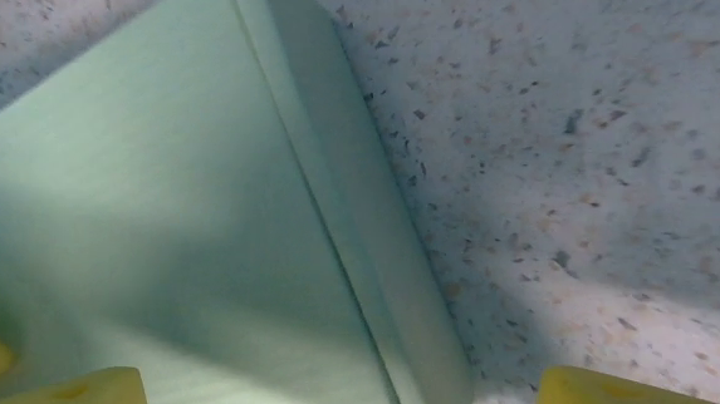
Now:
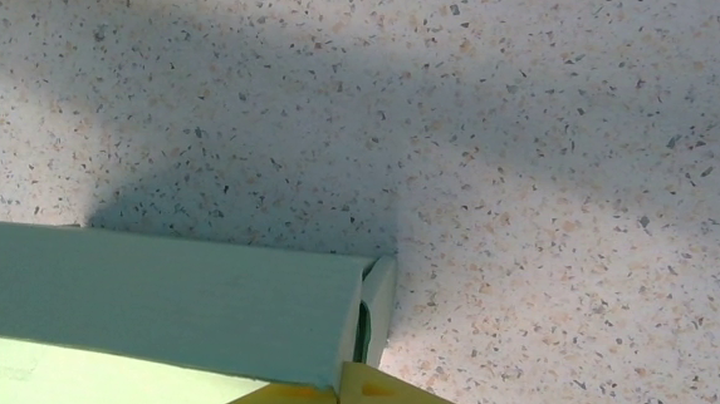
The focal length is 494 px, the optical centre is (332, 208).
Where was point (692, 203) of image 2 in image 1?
[631, 214]
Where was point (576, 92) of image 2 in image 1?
[403, 87]
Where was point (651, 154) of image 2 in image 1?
[543, 153]
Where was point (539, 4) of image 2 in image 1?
out of view
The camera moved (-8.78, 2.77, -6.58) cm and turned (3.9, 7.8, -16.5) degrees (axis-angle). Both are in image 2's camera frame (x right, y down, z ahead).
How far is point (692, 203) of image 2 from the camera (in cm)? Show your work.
Match in image 1: (631, 214)
Lens distortion: small
With the camera's turn undone = (631, 214) rotated by (-3.9, -7.8, 16.5) degrees = (531, 316)
Parallax in x = 531 − 692 = -161 px
Pixels from centre = 531 − 332 = 199 px
Depth = (focal length × move right − pixels from centre × move ahead) ÷ parallax = (494 × (-8.78) − 199 × (-6.58)) ÷ (-161) = (-4337.32 − (-1309.42)) ÷ (-161) = -3027.9 ÷ (-161) = 18.8 cm
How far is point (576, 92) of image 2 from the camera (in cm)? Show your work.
Match in image 1: (403, 87)
Lens distortion: small
With the camera's turn undone = (403, 87) rotated by (-3.9, -7.8, 16.5) degrees = (361, 138)
Parallax in x = 361 − 576 = -215 px
Pixels from centre = 361 − 332 = 29 px
Depth = (focal length × move right − pixels from centre × move ahead) ÷ parallax = (494 × (-8.78) − 29 × (-6.58)) ÷ (-215) = (-4337.32 − (-190.82)) ÷ (-215) = -4146.5 ÷ (-215) = 19.3 cm
